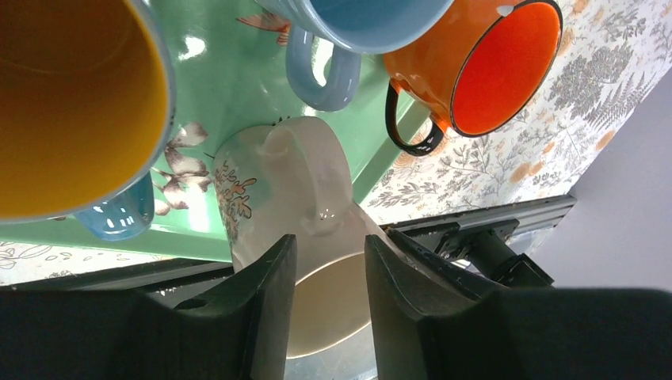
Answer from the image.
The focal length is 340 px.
Find the depth of the mug at column 261, row 178. Answer in a sentence.
The mug at column 261, row 178 is at a depth of 19.9 cm.
is the camera less than 20 cm away from the handle at column 317, row 170
True or false?
True.
Depth of the point at column 16, row 117 from the viewer? Answer in a sentence.
Along the camera's viewing axis, the point at column 16, row 117 is 13.4 cm out.
How much farther than the point at column 246, row 311 is the point at column 161, row 191 from the camera? Answer in a sentence.
The point at column 161, row 191 is more remote from the camera than the point at column 246, row 311 by 18.1 cm.
Depth reading at the point at column 353, row 139? Answer in a sentence.
The point at column 353, row 139 sits 30.7 cm from the camera.
depth of the point at column 225, row 63
Answer in a sentence.
The depth of the point at column 225, row 63 is 21.2 cm.
